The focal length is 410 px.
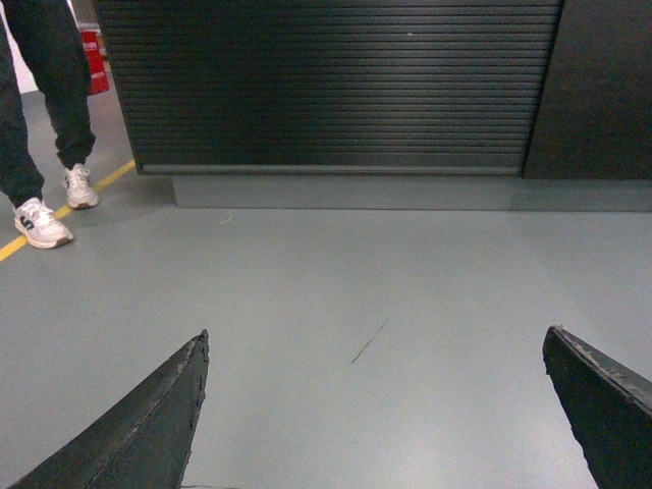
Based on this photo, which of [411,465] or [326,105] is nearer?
[411,465]

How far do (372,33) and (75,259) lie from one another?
1.12 metres

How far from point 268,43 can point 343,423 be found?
1060 millimetres

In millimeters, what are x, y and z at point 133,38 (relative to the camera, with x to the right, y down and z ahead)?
(-600, -641, 1217)

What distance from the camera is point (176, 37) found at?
3.963ft

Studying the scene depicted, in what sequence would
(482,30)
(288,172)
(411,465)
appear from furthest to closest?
(288,172)
(482,30)
(411,465)

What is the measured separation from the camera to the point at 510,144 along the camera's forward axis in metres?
1.31

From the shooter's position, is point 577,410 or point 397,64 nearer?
point 577,410

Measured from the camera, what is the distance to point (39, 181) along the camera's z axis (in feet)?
4.54

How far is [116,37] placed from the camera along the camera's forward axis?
1218 mm

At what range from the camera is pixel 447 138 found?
1316 mm

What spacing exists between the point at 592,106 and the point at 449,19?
514mm

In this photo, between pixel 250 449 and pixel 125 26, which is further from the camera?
pixel 125 26

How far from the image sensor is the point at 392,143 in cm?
133.3

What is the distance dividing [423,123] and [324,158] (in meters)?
0.34

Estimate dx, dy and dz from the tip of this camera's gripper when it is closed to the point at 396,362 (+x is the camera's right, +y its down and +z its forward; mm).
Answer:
(126, 216, 774)

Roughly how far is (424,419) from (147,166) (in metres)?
1.22

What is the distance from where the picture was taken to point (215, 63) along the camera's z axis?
1240 mm

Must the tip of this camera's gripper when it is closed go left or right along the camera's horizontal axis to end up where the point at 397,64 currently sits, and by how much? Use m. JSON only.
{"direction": "right", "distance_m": 0.183}

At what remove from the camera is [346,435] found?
72.4cm

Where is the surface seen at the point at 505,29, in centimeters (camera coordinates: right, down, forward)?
(49.0, -63.5, 115.6)

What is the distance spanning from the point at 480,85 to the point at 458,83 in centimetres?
6.5

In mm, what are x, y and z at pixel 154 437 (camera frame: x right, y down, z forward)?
(-35, 36, 78)

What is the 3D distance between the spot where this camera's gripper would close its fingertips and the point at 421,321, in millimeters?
923

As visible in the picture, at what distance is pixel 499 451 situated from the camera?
69.5 cm

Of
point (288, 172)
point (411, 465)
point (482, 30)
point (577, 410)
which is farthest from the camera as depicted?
point (288, 172)

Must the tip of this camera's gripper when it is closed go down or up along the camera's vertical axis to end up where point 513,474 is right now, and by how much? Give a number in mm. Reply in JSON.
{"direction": "down", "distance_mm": 342}
